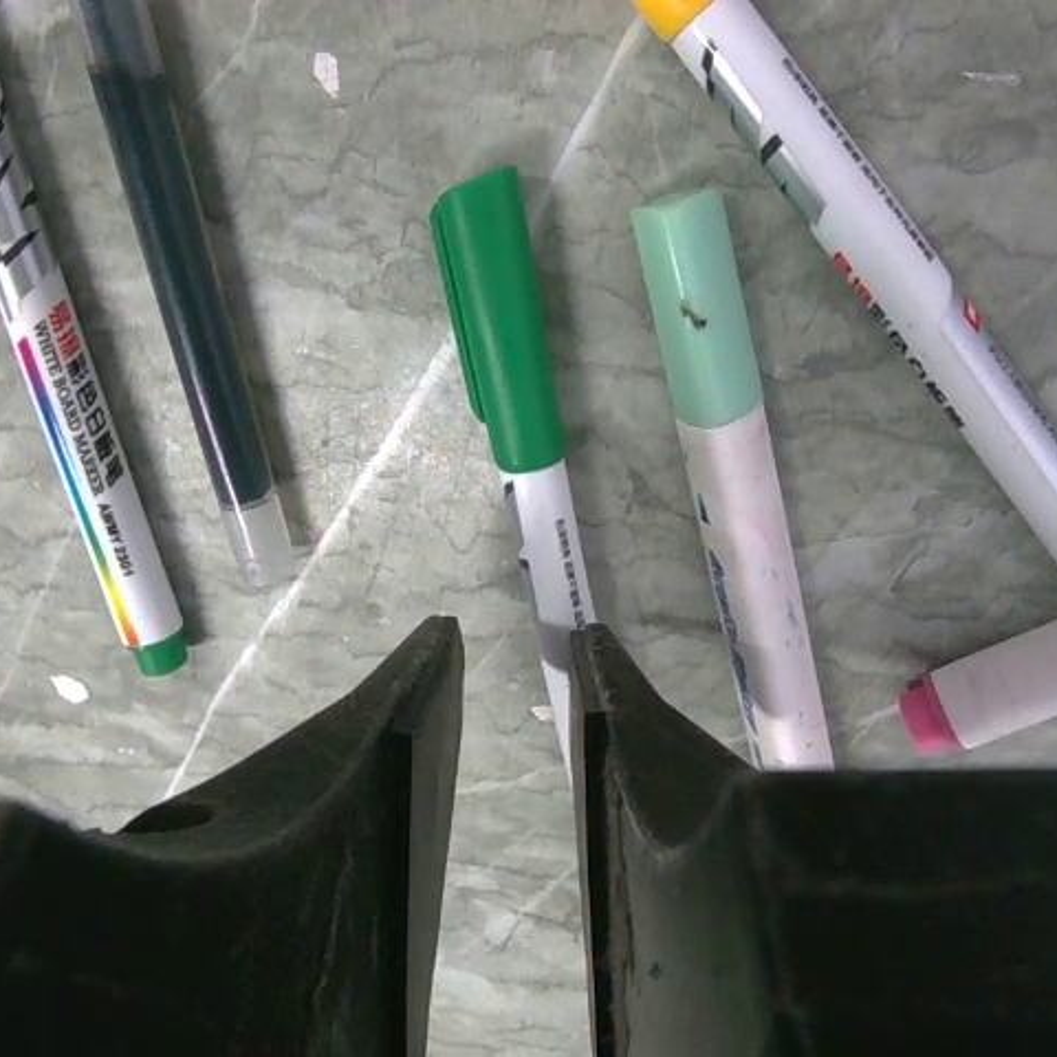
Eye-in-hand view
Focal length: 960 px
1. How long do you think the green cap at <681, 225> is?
30 millimetres
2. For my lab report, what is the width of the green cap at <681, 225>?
12 millimetres
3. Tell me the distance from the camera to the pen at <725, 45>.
112 millimetres
